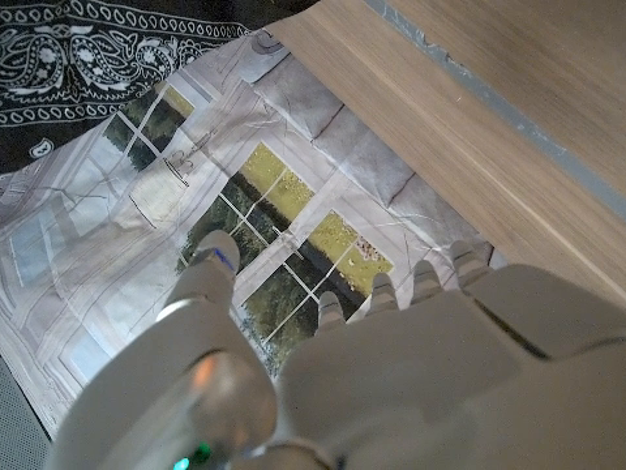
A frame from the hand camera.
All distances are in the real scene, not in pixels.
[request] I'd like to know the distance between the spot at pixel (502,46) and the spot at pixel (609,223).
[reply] 6.4 inches.
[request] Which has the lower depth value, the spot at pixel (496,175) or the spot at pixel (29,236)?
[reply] The spot at pixel (496,175).
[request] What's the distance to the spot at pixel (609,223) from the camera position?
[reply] 8.8 inches.
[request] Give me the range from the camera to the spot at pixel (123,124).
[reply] 28.3 inches.
